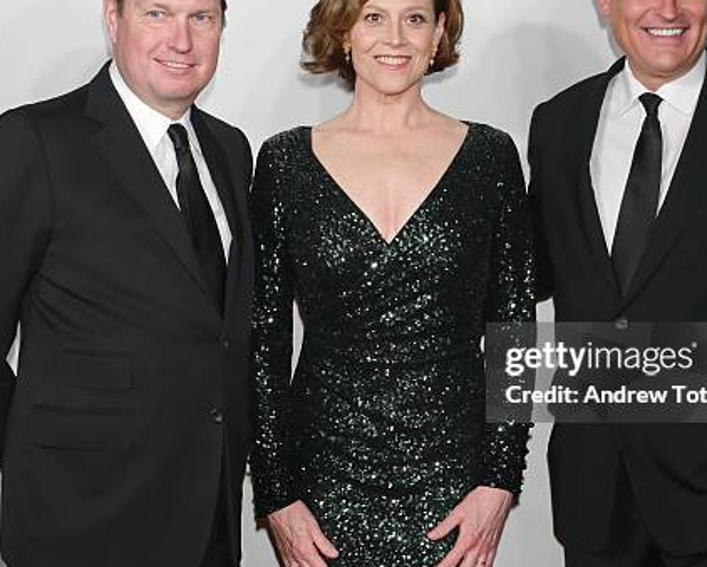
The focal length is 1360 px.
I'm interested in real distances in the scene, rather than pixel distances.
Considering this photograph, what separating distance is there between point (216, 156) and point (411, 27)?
463mm

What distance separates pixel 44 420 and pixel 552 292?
118cm

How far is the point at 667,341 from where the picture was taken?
269 centimetres

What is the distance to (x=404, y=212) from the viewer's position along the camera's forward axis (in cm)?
261

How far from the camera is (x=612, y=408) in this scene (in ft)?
9.11

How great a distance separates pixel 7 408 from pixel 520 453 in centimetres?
99

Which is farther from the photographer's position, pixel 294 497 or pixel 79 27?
pixel 79 27

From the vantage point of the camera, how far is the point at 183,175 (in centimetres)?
251

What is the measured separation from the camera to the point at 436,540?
2.66 m

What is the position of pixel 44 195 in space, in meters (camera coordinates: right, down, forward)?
(-0.54, -0.15, 2.37)

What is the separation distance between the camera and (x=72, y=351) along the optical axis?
7.97 feet

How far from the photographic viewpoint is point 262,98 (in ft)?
11.0

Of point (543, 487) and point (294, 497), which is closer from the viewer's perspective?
point (294, 497)

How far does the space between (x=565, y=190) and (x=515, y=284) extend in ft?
0.83

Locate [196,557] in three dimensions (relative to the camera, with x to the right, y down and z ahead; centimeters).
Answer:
(-28, 50, 249)

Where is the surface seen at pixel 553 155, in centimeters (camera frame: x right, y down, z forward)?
(42, -27, 285)

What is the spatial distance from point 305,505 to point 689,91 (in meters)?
1.13

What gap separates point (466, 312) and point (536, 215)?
0.36 m

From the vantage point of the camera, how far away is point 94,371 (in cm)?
242

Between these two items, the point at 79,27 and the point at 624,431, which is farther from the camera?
the point at 79,27

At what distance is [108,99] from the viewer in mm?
2506
